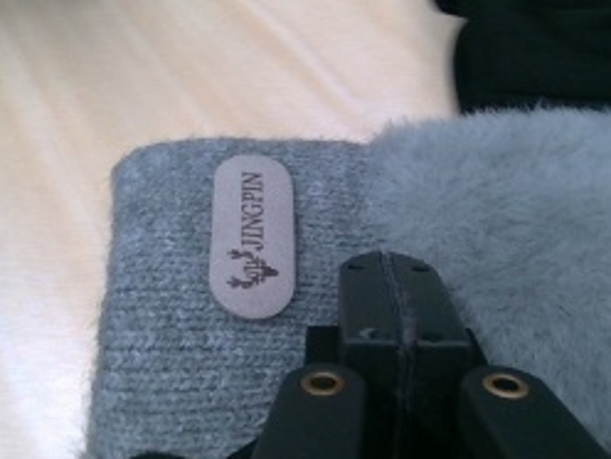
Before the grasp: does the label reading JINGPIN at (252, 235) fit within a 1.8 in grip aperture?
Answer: Yes
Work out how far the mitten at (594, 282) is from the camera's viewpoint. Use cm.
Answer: Roughly 10.9 cm
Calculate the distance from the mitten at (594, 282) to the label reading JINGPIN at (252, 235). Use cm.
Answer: Roughly 7.4 cm
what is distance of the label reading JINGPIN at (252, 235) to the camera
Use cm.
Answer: Roughly 12.3 cm
